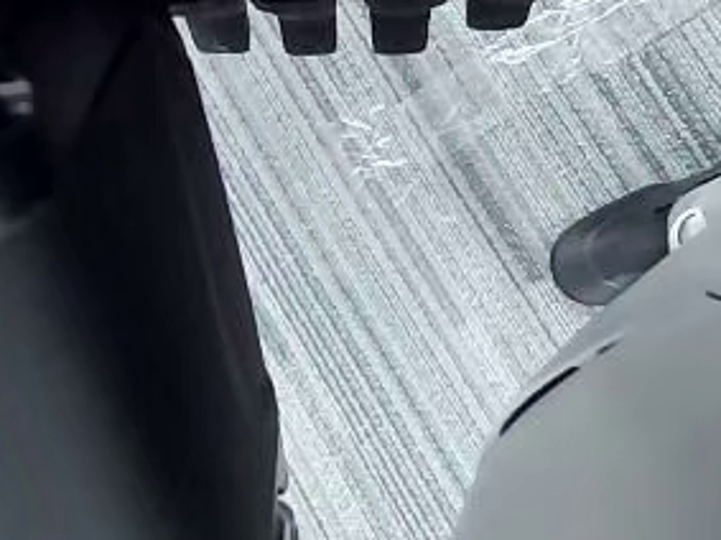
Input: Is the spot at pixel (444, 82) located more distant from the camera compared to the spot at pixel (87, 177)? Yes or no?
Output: Yes
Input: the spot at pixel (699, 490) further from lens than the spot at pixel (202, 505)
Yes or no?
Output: Yes
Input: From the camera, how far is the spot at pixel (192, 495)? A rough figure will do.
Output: 66 mm
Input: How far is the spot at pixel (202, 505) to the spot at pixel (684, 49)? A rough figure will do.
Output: 533 mm
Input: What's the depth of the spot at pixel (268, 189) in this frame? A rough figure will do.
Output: 611 mm
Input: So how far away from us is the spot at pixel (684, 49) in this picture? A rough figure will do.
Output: 517 mm
